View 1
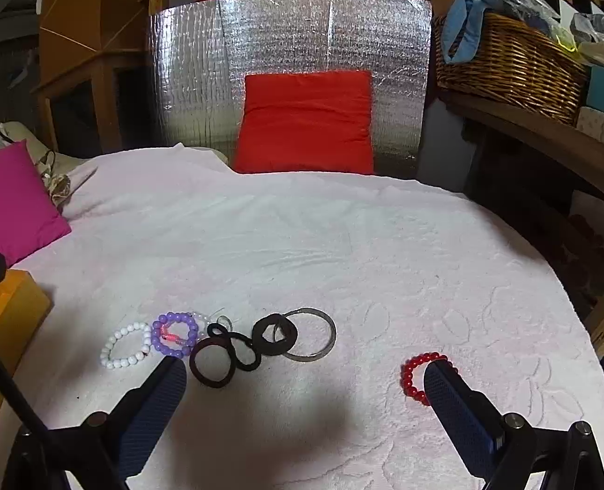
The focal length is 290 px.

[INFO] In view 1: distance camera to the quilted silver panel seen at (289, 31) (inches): 30.0
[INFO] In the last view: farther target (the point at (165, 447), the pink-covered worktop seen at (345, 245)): pink-covered worktop seen at (345, 245)
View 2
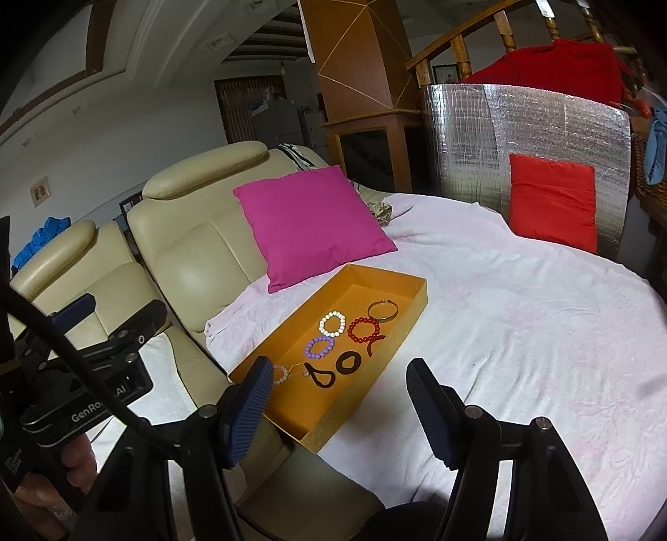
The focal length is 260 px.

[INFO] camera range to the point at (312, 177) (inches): 30.2
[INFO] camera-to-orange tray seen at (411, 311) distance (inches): 17.4
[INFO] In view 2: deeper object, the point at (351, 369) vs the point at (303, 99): point at (303, 99)
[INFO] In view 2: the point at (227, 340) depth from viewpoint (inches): 23.6
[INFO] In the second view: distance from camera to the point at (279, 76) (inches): 148.7
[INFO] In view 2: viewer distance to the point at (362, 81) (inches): 33.4
